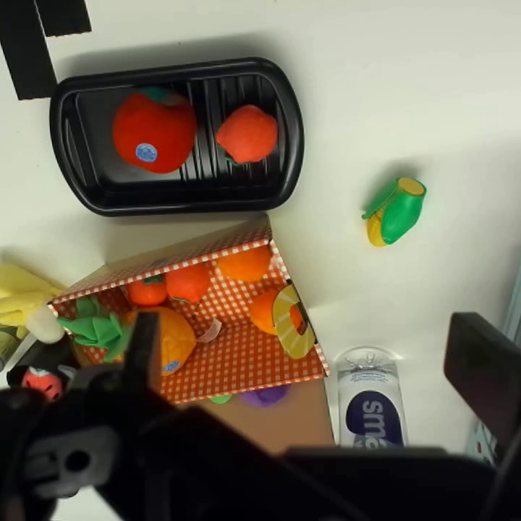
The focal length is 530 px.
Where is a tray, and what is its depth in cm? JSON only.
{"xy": [174, 205], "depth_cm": 56.7}
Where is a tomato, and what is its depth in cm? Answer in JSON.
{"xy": [155, 133], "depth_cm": 47.8}
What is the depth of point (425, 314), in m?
0.616
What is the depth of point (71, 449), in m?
0.112
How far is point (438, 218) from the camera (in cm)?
54.9
